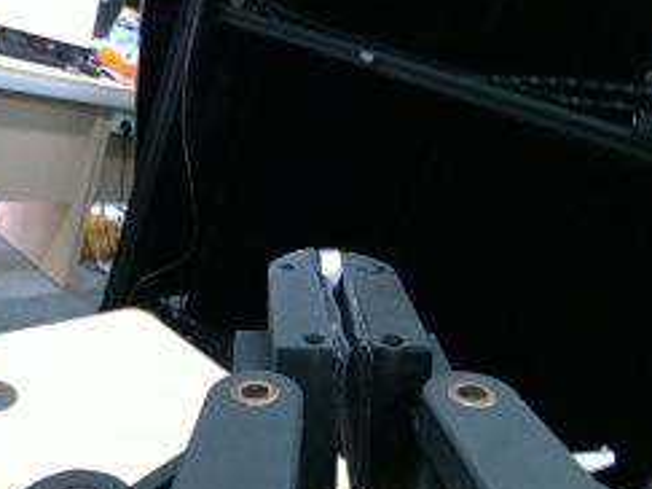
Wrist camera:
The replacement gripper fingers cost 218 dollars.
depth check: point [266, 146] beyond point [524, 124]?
yes

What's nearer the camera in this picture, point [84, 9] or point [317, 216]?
point [317, 216]

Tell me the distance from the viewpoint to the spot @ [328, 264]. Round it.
around 0.1 metres

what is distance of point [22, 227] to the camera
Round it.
around 2.1 metres

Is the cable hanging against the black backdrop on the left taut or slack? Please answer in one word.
Slack

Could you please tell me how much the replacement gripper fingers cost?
The replacement gripper fingers cost 218 dollars.

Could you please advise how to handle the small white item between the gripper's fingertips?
Hold it gently but securely

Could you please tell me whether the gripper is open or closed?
Almost fully closed

